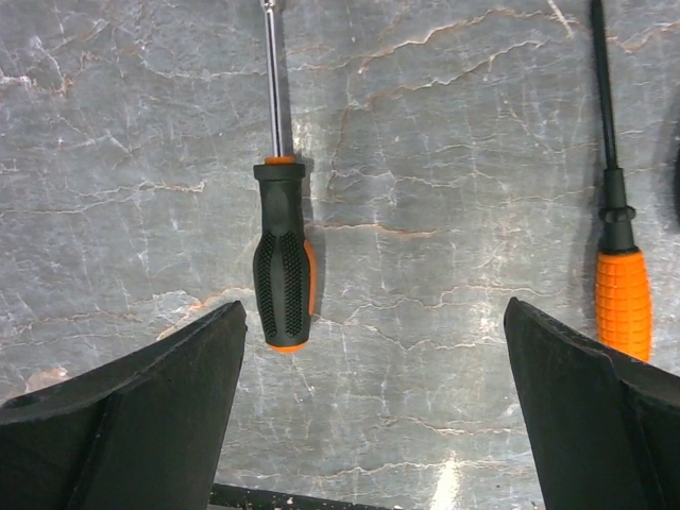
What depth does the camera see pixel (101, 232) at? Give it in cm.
25.8 cm
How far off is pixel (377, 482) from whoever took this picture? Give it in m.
0.287 m
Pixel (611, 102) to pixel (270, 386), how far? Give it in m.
0.238 m
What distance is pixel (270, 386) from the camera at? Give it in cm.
27.5 cm
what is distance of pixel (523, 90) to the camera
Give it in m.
0.218 m
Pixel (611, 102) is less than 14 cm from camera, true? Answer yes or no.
no
